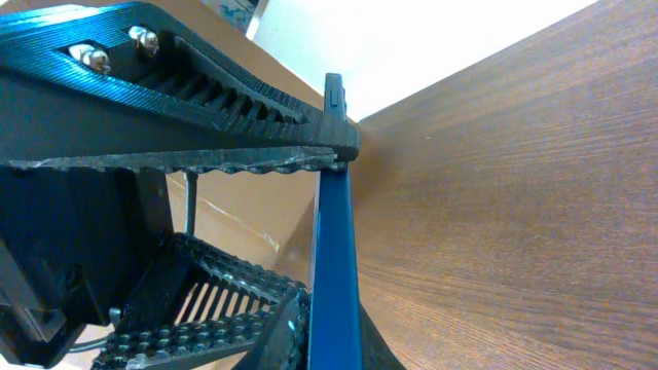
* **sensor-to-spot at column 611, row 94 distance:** 0.32 m.
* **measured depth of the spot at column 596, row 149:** 0.30 m.
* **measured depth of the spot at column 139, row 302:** 0.13 m.
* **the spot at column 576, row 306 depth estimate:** 0.24 m.
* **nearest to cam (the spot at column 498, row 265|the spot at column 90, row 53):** The spot at column 90, row 53.
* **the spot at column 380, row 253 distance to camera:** 0.48 m.
